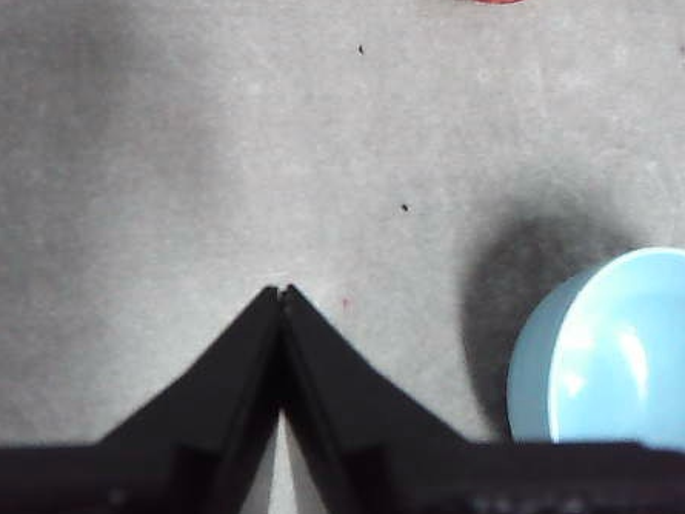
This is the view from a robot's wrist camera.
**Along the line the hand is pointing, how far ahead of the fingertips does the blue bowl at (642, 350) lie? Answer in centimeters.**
around 17 cm

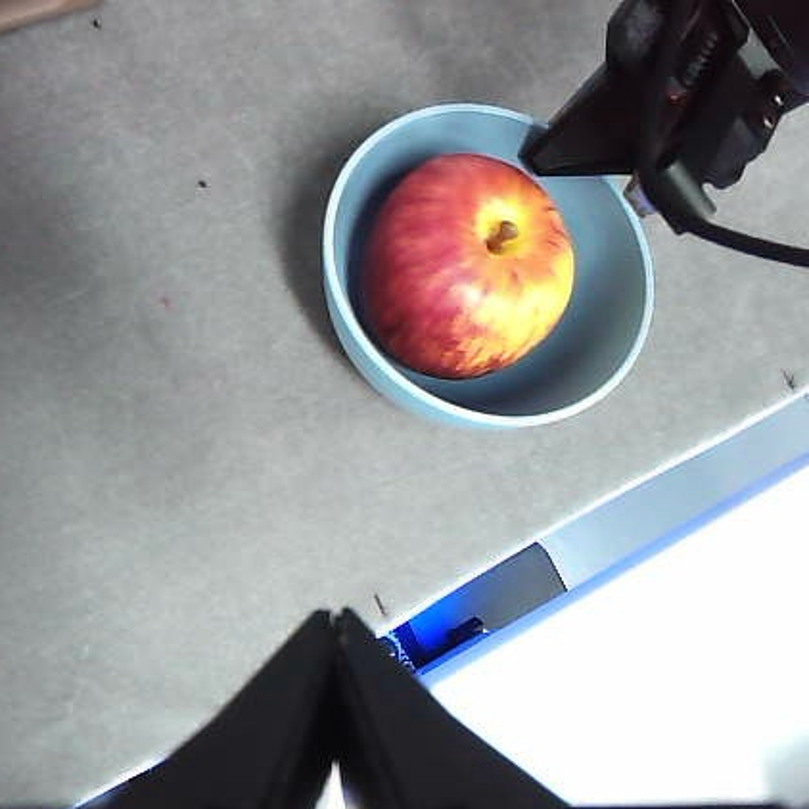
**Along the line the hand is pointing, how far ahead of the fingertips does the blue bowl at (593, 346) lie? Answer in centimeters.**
around 20 cm

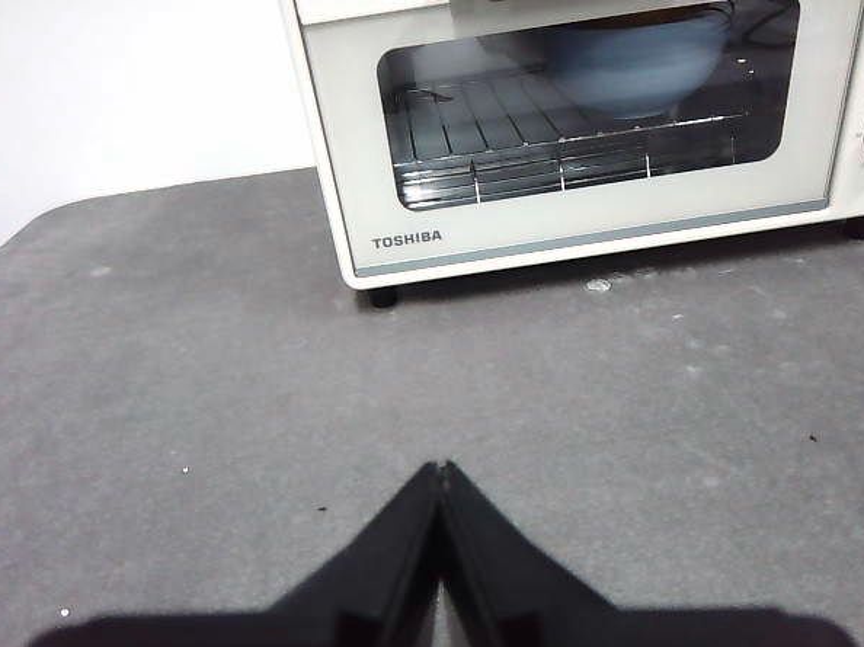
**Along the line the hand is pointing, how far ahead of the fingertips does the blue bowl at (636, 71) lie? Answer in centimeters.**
around 28 cm

